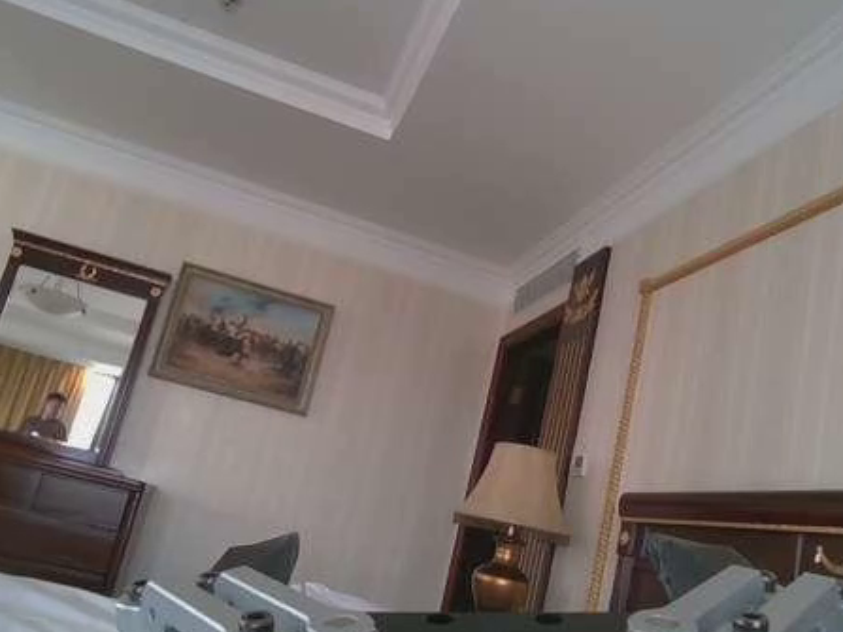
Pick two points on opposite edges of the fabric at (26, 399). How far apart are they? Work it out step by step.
True span ~ 34.8 cm
Edges: (18, 429), (38, 356)
Span in pixels = sqrt((38 - 18)**2 + (429 - 356)**2) = 76 px
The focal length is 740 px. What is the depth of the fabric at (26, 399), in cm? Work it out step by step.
Distance = focal length * true span / span in pixels = 740 * 34.8 / 76 = 338.8 cm
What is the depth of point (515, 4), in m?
2.220
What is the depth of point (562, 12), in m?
2.207
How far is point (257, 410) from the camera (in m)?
3.745
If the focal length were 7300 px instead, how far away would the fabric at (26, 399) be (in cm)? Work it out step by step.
Distance = focal length * true span / span in pixels = 7300 * 34.8 / 76 = 3342.6 cm
